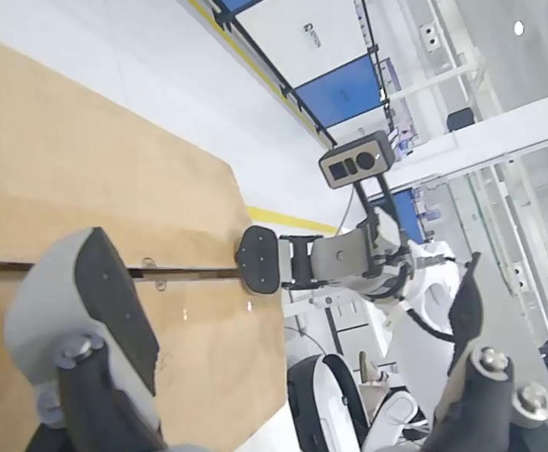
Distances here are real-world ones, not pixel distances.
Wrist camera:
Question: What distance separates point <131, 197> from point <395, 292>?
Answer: 0.25 m

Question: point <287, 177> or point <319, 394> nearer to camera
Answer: point <319, 394>

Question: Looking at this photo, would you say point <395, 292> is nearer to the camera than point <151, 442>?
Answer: no

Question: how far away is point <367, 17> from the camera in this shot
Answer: 3.36 m

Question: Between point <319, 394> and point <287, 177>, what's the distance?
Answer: 2.15 m

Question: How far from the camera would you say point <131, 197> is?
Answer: 0.22 m

